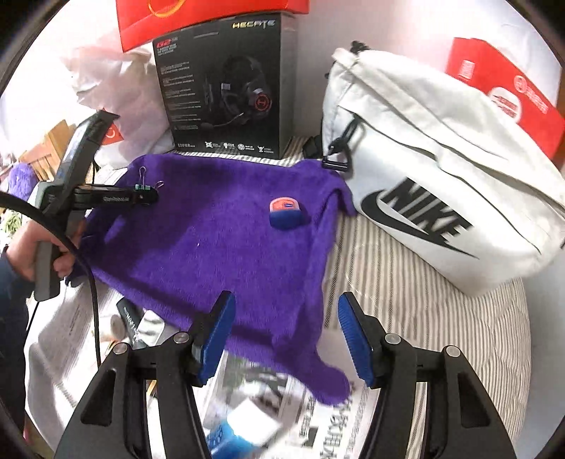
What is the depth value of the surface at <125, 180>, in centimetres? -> 27.3 centimetres.
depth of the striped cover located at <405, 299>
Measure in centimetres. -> 20.1 centimetres.
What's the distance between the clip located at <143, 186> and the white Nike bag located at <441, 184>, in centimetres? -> 36.2 centimetres.
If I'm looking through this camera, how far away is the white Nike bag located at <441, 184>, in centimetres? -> 15.9 centimetres.
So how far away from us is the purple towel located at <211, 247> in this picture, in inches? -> 9.1 inches.
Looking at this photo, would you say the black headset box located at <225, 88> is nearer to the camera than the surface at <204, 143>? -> Yes.
